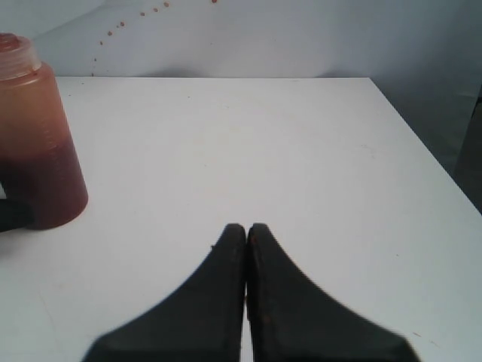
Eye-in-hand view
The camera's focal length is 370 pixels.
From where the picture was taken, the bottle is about 34.3 cm away.
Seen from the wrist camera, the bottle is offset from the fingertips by 18.2 cm to the left.
